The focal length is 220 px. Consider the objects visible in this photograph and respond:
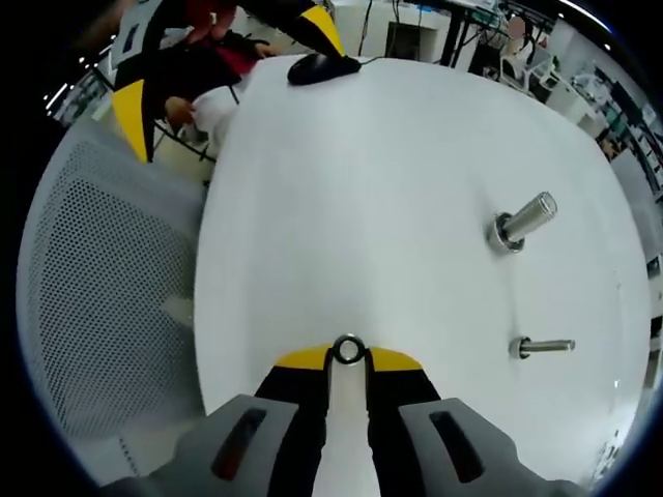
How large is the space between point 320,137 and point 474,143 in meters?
0.17

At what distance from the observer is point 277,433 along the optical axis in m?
0.04

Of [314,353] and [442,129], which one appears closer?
[314,353]

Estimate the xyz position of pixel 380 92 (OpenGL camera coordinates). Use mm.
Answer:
(53, 204, -221)

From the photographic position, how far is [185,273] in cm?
15.5

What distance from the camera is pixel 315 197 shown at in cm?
16.7

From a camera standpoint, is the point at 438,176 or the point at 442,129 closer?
the point at 438,176

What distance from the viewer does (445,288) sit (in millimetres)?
142

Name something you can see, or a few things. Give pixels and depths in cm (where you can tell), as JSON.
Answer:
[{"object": "white worktop", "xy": [362, 186], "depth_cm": 17.0}, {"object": "black mouse", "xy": [324, 67], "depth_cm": 21.5}, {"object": "small bolt", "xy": [544, 347]}, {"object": "washer", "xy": [347, 351], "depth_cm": 12.6}, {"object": "large bolt", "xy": [523, 220], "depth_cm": 11.3}]

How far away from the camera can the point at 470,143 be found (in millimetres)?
192

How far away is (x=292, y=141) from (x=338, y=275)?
138mm

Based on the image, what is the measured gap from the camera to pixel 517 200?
16.8 cm

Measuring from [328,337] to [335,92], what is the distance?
268 millimetres

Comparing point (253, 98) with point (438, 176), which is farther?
point (253, 98)

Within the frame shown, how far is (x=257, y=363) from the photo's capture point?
0.418ft

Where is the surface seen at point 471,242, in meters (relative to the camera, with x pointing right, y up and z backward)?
(0.106, 0.008, -0.153)

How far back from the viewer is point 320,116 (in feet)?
0.67

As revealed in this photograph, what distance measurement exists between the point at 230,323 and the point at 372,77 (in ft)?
1.12
